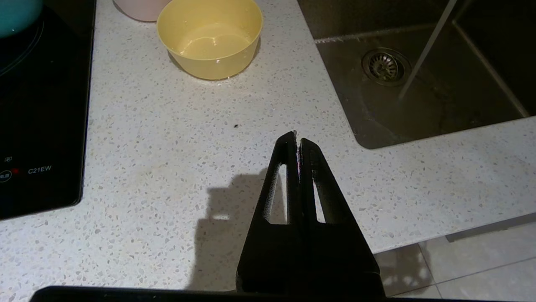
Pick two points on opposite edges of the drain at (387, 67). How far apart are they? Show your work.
Physical size ≈ 10.6 cm
Endpoints: (364, 55), (406, 77)
Apparent size = √((406 - 364)² + (77 - 55)²) = 47 px
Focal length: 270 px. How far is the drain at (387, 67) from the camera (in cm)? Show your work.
Distance from the camera = focal length · physical size / apparent size = 270 · 10.6 / 47 = 60.9 cm
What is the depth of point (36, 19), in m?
0.343
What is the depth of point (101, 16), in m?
0.356
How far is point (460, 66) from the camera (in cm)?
61.8
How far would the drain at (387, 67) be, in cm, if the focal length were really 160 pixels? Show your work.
Distance from the camera = focal length · physical size / apparent size = 160 · 10.6 / 47 = 36.1 cm
